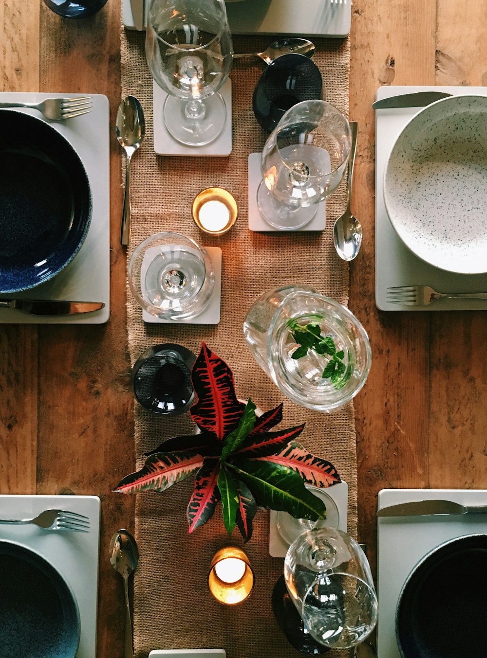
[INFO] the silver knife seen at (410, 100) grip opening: 0.7 in
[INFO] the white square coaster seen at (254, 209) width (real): 3.8 in
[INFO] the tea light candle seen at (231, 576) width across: 2.2 in
